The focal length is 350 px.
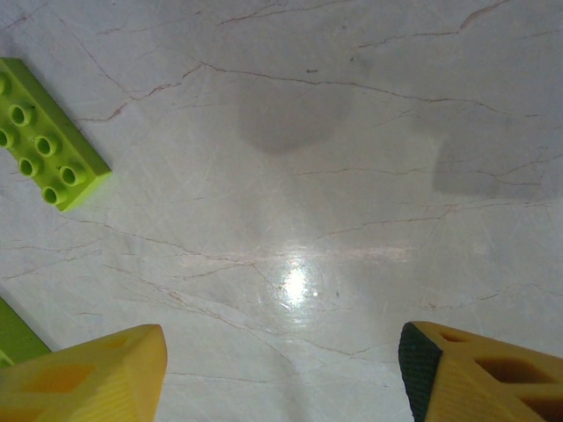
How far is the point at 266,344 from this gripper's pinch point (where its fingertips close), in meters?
0.08

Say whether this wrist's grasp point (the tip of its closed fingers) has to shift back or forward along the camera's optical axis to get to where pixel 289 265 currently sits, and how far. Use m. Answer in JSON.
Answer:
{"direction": "forward", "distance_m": 0.060}

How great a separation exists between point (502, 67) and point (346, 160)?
58 millimetres

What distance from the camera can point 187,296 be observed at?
0.17 meters

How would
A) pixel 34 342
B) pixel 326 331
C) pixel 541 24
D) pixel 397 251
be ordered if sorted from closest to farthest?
1. pixel 541 24
2. pixel 397 251
3. pixel 326 331
4. pixel 34 342

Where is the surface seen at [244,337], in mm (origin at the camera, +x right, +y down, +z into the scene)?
(-16, 63, 173)

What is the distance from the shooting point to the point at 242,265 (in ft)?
0.52

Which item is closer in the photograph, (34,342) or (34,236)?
(34,236)

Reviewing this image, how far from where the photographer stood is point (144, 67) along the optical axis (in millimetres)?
139

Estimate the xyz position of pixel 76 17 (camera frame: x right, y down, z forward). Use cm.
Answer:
(-8.1, -7.9, 13.9)

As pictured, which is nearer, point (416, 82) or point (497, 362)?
point (497, 362)

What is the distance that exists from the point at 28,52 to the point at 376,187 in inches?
6.28

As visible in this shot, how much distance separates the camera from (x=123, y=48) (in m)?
0.14

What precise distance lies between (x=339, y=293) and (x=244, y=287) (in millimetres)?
45

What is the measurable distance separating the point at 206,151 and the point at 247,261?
0.05 meters

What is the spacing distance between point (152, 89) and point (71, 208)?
74 millimetres

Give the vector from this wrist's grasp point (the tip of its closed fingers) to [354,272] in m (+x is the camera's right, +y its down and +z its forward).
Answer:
(0.031, -0.009, 0.054)

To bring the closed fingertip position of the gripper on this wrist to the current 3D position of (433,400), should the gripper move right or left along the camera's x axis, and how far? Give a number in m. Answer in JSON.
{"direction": "right", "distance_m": 0.033}

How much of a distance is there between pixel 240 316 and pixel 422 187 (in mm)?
102

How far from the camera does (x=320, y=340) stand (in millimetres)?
162

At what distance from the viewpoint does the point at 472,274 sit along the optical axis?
134mm

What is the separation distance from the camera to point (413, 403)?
8.7 centimetres

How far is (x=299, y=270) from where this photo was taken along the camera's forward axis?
15.2cm

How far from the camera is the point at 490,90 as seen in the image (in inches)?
4.42

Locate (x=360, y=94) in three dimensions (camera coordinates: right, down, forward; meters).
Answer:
(0.029, -0.042, 0.123)

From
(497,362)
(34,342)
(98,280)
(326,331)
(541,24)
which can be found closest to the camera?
(497,362)

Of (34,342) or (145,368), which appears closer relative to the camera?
(145,368)
